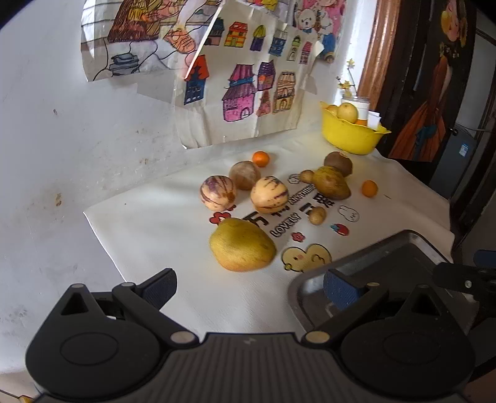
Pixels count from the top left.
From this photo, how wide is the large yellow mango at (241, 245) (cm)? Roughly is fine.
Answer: 6 cm
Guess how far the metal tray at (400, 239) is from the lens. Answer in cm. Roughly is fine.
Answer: It's roughly 32 cm from the lens.
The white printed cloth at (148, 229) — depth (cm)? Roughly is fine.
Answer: The depth is 27 cm.
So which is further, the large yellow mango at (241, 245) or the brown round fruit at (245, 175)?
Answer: My answer is the brown round fruit.
